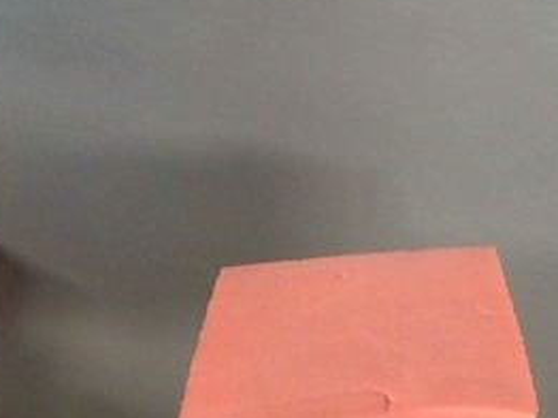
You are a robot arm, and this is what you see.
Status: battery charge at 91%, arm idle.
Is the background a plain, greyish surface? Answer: Yes, the background is plain and greyish.
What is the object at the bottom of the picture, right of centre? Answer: It looks like a salmon-pink block that is partly cut off by the bottom edge.
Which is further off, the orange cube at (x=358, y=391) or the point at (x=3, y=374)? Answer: Looks like the point at (x=3, y=374).
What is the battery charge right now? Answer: The battery charge is 91%.
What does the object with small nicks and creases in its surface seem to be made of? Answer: It looks like it is made of foam or a similar soft material.
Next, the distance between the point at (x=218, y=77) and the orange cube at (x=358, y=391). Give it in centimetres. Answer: Around 18.0 centimetres.
